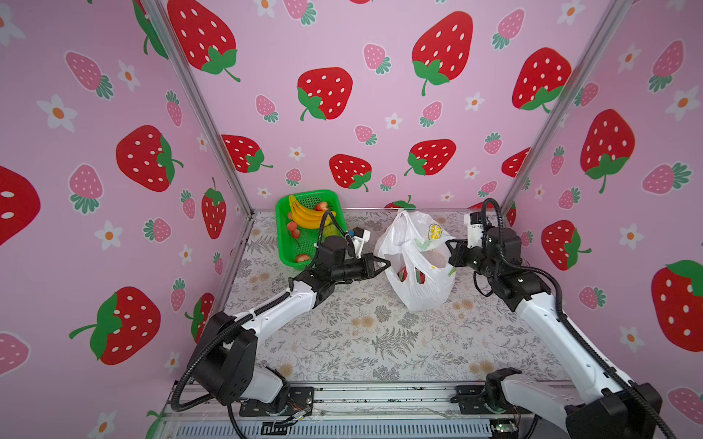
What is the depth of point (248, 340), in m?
0.431
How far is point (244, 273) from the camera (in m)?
1.032
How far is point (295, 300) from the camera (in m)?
0.556
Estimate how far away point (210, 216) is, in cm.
98.2
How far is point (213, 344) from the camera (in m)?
0.401
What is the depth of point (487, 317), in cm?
91.8
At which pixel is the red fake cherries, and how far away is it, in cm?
(292, 226), 113.3 cm
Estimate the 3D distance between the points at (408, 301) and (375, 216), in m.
0.490
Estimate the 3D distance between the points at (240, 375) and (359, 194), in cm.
88.2
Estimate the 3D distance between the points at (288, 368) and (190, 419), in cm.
27.3
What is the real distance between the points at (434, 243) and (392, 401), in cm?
47.1
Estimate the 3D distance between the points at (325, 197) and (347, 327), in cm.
56.6
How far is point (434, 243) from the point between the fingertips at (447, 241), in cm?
3.7
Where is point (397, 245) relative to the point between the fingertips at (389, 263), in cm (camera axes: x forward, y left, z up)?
2.1, -2.6, 5.2
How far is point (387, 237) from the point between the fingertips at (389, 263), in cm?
7.7
